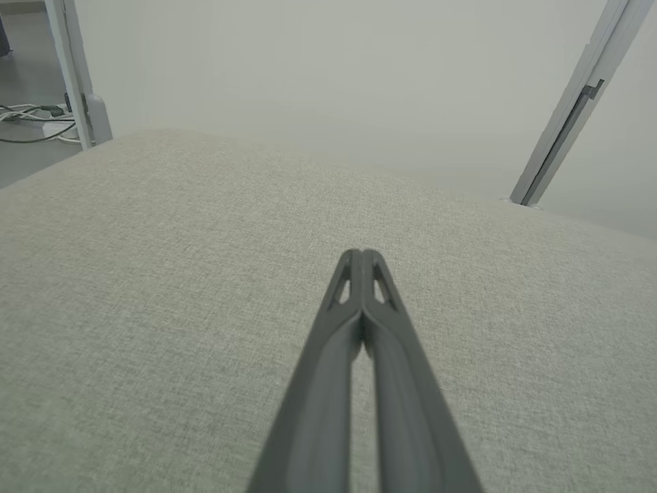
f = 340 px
Q1. Camera-wise, point x=431, y=18 or point x=426, y=248, which is closer?
A1. point x=426, y=248

Q2. I want to know how far point x=426, y=248 is from point x=431, y=18. Use centimetres. Leave out the unit.
A2. 47.6

Q3. Can you estimate how far point x=259, y=155 is from point x=90, y=213? Use centimetres. Leave out the unit.
A3. 20.0

Q4. Can you tell me whether point x=538, y=415 or point x=625, y=51 is closer to the camera?
A4. point x=538, y=415

